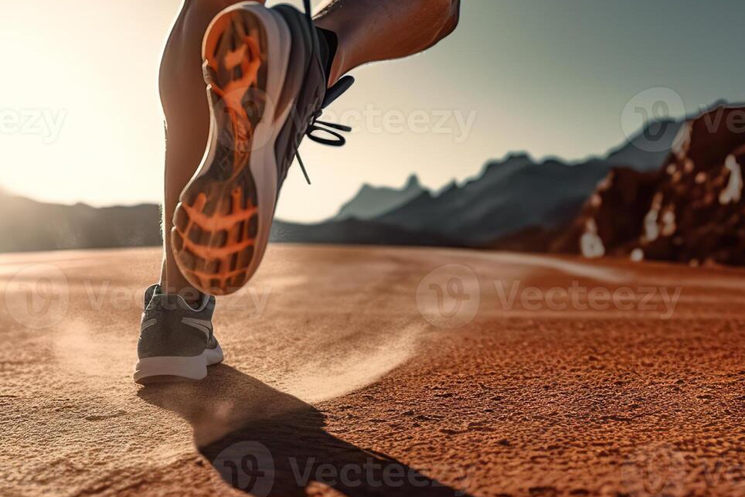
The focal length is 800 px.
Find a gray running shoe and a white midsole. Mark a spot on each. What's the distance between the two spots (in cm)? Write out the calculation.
Gray running shoe: pixel (250, 137), depth ≈ 72.9 cm
White midsole: pixel (266, 124), depth ≈ 73.4 cm
Difference in the image plane ≈ 2.0 cm
Depth difference = 73.4 − 72.9 = 0.5 cm
Distance = √(difference in the image plane² + depth difference²) = √(2.0² + 0.5²) = 2.1 cm
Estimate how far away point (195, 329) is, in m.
0.94
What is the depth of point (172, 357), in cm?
89.3
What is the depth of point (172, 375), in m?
0.89
